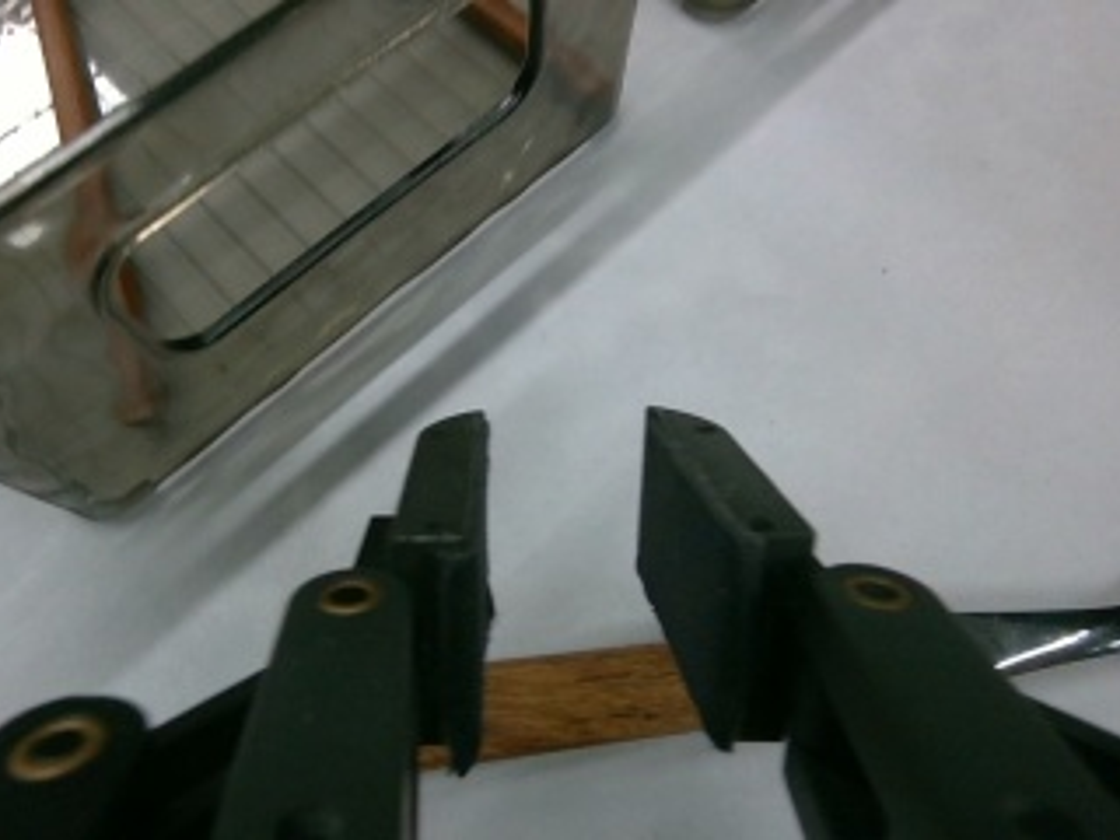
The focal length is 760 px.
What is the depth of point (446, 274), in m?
0.17
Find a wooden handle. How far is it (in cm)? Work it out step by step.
Pixel: (593, 698)
Endpoints: (580, 651), (592, 745)
Span in pixels = sqrt((592 - 580)**2 + (745 - 651)**2) = 95 px
Physical span ~ 1.6 cm
Distance from the camera = focal length * physical span / span in pixels = 760 * 1.6 / 95 = 12.8 cm
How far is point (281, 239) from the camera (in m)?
0.17
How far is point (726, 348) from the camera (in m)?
0.16
